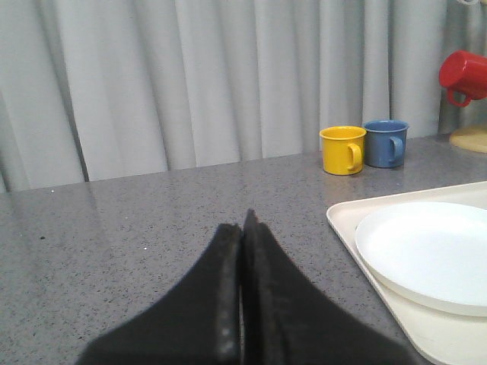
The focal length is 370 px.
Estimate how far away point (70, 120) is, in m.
0.716
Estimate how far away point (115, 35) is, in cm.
65.7
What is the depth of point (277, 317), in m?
0.068
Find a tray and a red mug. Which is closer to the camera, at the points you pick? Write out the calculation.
Tray: pixel (449, 338), depth ≈ 30.4 cm
Red mug: pixel (464, 68), depth ≈ 64.1 cm
Comparison: 30.4 < 64.1
Closer to the camera: tray
